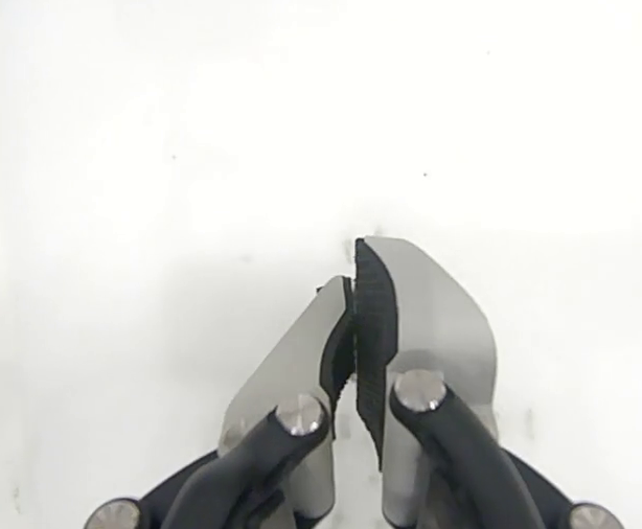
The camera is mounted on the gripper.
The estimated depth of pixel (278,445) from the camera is 3.1 inches.
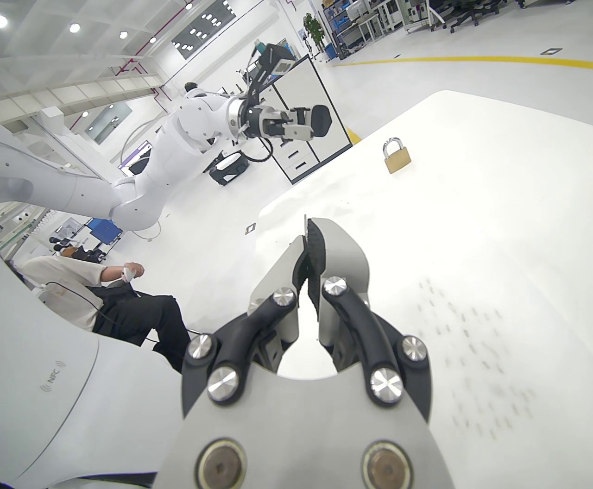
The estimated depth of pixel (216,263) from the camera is 94.4 inches.
